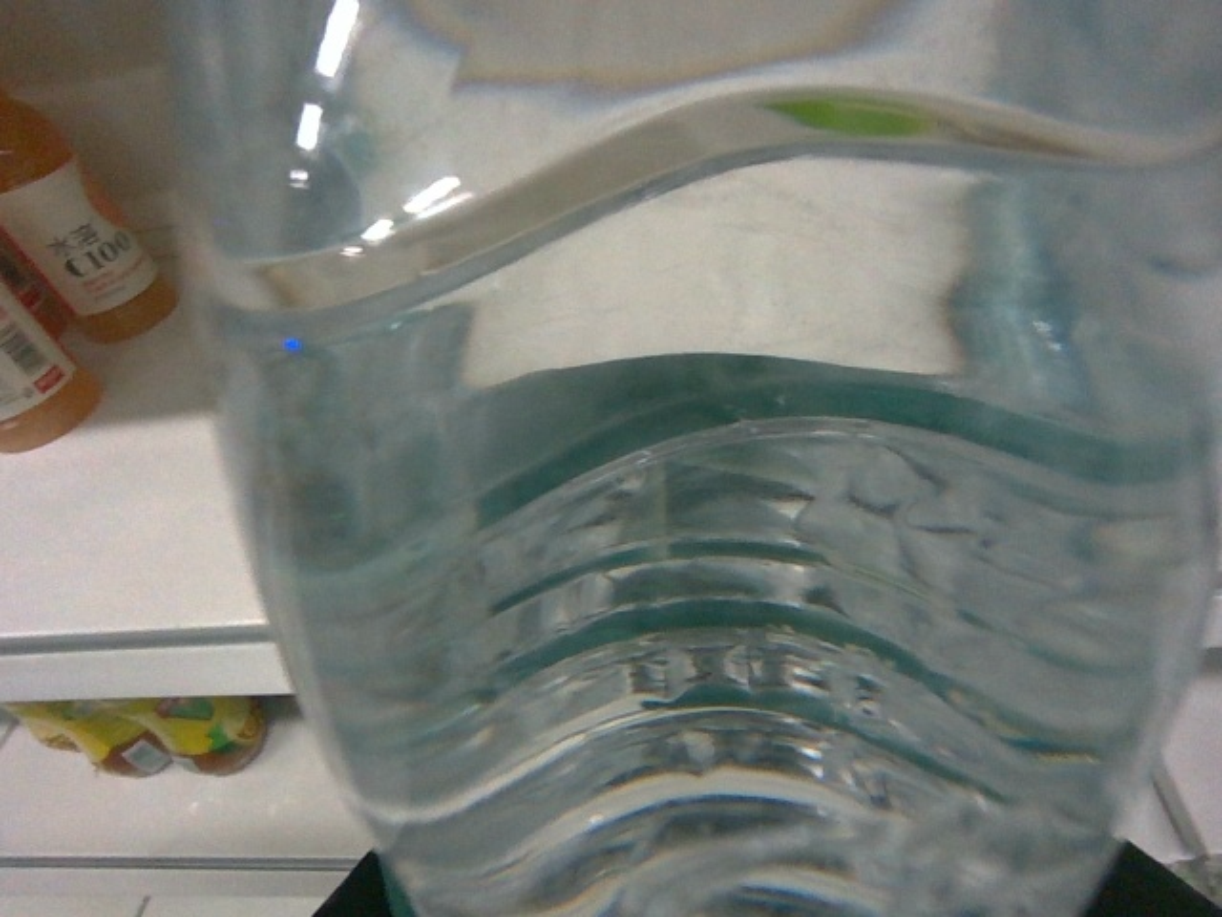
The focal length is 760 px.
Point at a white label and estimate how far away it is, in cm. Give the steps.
Location: (90, 256)
Endpoints: (38, 269), (106, 216)
Size in the image = √((106 - 38)² + (269 - 216)²) = 86 px
Physical size ≈ 5.0 cm
Depth = focal length · physical size / size in the image = 760 · 5.0 / 86 = 44.2 cm
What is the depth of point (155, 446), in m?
0.419
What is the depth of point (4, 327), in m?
0.400
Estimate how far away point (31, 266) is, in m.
0.459
